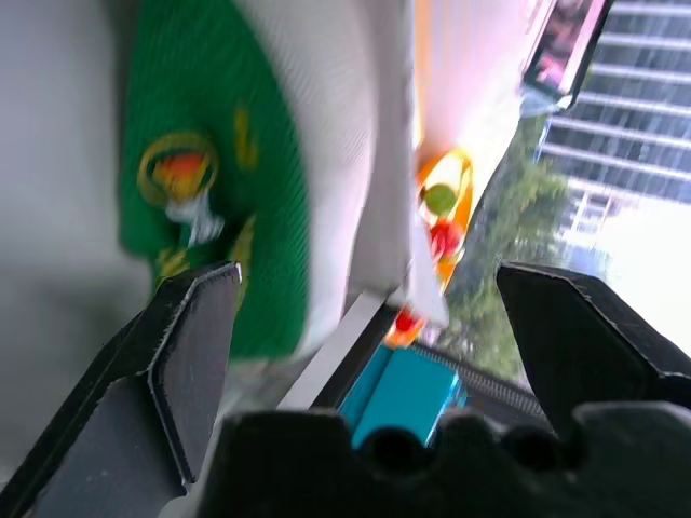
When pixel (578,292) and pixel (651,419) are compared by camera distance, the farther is pixel (578,292).
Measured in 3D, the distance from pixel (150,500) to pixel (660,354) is 3.2 inches.
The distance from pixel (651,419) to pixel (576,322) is 1.0 inches.
